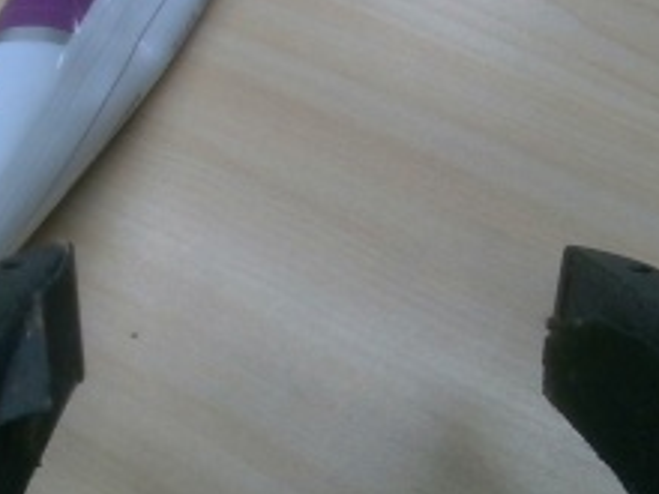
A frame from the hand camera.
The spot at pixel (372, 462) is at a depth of 0.126m.
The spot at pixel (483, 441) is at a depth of 0.130m.
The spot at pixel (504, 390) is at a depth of 0.135m.
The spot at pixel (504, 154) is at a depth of 0.159m.
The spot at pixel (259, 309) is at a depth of 0.137m.
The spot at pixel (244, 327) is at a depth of 0.135m.
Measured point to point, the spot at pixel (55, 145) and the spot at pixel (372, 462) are 0.087m apart.
